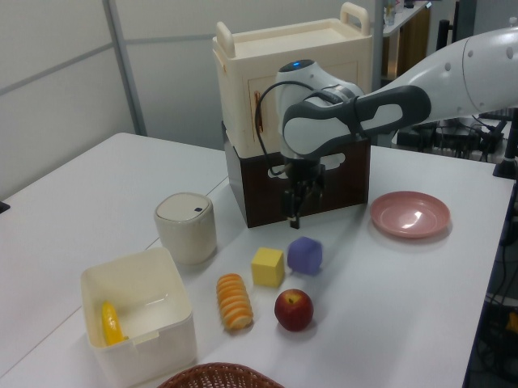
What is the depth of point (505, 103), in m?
0.667
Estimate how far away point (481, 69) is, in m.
0.653
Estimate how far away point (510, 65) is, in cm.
63.0
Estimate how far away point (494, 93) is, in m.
0.657
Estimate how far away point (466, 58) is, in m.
0.667
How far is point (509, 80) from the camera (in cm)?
63.7
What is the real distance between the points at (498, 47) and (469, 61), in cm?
3.8
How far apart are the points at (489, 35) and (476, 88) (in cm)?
7.1
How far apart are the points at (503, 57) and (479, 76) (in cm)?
3.6
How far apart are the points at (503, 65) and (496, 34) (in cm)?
5.0
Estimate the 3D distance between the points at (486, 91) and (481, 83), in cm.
1.3
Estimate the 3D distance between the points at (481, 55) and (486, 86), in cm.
4.2
